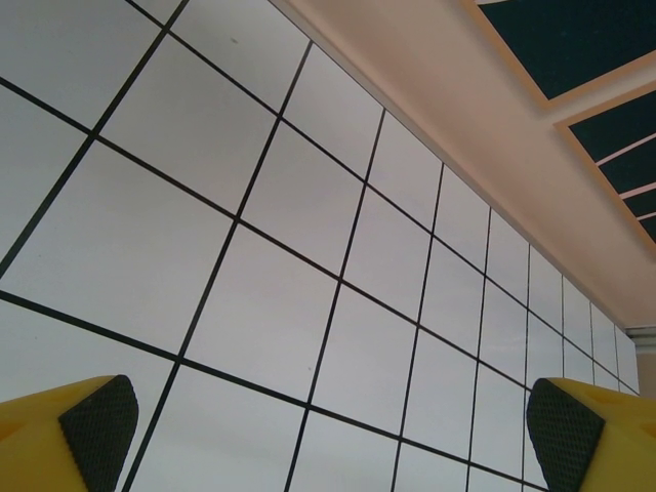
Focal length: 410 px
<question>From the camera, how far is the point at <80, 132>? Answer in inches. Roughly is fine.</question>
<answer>Looks like 9 in.</answer>
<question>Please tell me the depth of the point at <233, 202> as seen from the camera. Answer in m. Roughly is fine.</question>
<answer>About 0.29 m.</answer>
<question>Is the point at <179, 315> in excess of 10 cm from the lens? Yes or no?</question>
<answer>Yes.</answer>
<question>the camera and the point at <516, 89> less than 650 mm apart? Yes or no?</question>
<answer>Yes.</answer>
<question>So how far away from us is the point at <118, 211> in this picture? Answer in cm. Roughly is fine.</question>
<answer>Around 24 cm.</answer>
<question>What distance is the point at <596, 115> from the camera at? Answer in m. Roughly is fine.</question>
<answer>Roughly 0.41 m.</answer>
